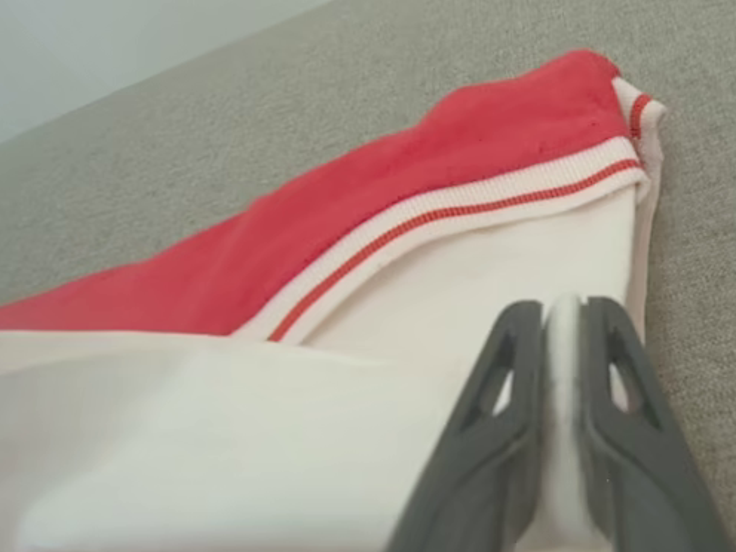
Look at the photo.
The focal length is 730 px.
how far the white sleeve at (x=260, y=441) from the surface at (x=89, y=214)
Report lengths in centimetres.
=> 20.9cm
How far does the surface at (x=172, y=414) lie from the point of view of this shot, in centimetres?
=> 15.5cm
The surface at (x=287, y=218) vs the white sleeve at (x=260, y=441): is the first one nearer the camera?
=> No
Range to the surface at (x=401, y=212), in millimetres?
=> 172mm
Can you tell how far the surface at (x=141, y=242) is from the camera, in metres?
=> 0.284m
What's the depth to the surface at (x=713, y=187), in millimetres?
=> 163mm
